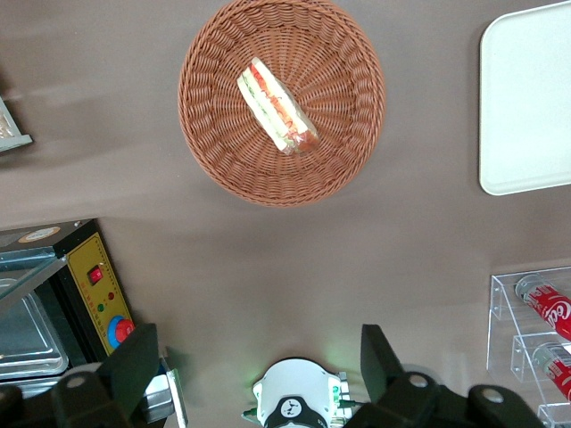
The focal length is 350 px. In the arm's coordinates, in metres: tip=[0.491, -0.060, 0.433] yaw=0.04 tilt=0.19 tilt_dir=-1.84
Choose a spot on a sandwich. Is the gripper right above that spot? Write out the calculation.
Sandwich: pixel (277, 107)
Spot straight below the gripper: (293, 163)
Offset right in the image ≈ -0.015 m
Offset up in the image ≈ 0.090 m
Image right, in the arm's axes = (cos(yaw), sin(yaw)) = (cos(0.04), sin(0.04)) = (0.999, 0.040)
Image up, in the arm's axes = (-sin(yaw), cos(yaw)) = (-0.040, 0.999)
Move = offset right × image right + offset up × image up = -0.015 × (0.999, 0.040) + 0.090 × (-0.040, 0.999) = (-0.019, 0.089) m
Target = tip + move = (0.491, -0.060) + (-0.019, 0.089) = (0.472, 0.029) m
Distance to move = √((-0.019)² + 0.089²) = 0.091 m
Lined up (within 0.02 m)? 0.091 ≥ 0.02, so no
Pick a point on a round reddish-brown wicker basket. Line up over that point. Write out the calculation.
Round reddish-brown wicker basket: pixel (224, 152)
Spot straight below the gripper: (293, 163)
Offset right in the image ≈ -0.109 m
Offset up in the image ≈ 0.019 m
Image right, in the arm's axes = (cos(yaw), sin(yaw)) = (cos(0.04), sin(0.04)) = (0.999, 0.040)
Image up, in the arm's axes = (-sin(yaw), cos(yaw)) = (-0.040, 0.999)
Move = offset right × image right + offset up × image up = -0.109 × (0.999, 0.040) + 0.019 × (-0.040, 0.999) = (-0.110, 0.015) m
Target = tip + move = (0.491, -0.060) + (-0.110, 0.015) = (0.381, -0.045) m
Distance to move = √((-0.110)² + 0.015²) = 0.111 m
Lined up before moving (within 0.02 m)? 0.111 ≥ 0.02, so no
